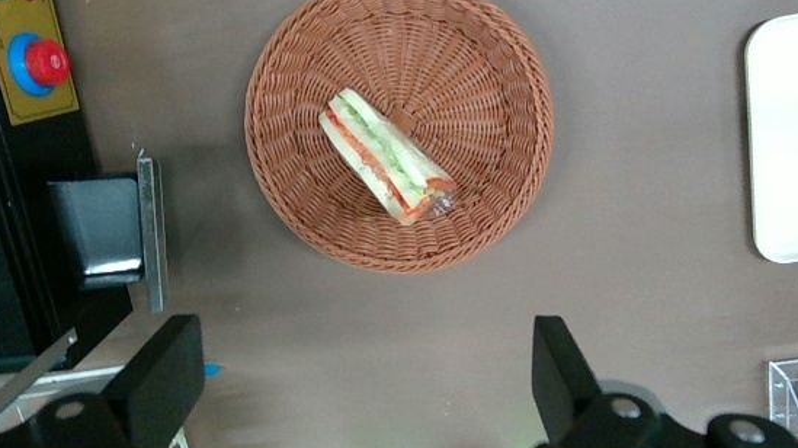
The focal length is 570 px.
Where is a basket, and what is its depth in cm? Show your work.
Position in the image: (430, 53)
Opposite edges: (246, 122), (553, 122)
Span in pixels = 553 - 246 = 307 px
Real span ≈ 29.1 cm
Distance from the camera = focal length × real span / span in pixels = 570 × 29.1 / 307 = 54.0 cm
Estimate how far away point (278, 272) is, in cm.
63.7
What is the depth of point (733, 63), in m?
0.57
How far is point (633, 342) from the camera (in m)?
0.65
